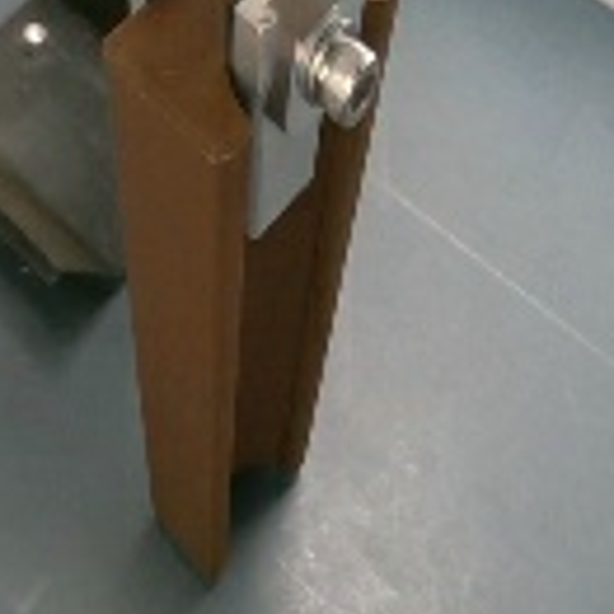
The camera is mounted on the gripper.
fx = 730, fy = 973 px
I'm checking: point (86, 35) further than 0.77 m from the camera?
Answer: no
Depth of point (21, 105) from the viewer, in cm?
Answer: Somewhere near 31 cm.
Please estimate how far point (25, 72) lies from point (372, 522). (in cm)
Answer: 21 cm
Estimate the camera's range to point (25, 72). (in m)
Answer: Estimated at 0.31 m.
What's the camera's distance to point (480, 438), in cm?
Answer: 27 cm, roughly.
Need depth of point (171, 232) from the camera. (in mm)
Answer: It's 138 mm away.
